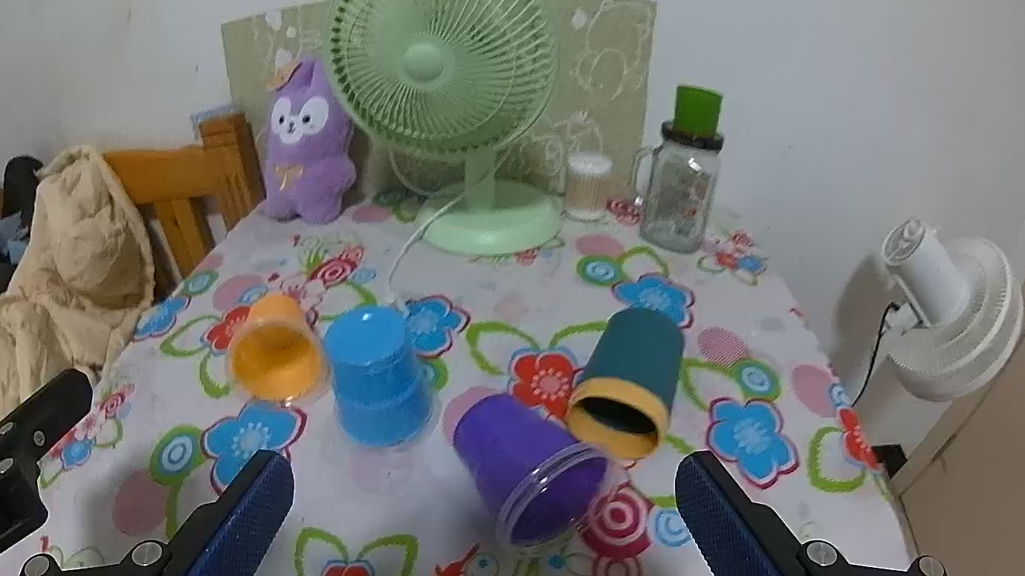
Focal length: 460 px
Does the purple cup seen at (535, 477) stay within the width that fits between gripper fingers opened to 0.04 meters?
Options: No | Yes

No

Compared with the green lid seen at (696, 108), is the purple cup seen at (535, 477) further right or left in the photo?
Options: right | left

left

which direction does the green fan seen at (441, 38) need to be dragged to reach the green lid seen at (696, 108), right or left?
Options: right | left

right

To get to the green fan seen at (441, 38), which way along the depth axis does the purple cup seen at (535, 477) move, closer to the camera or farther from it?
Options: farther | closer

farther

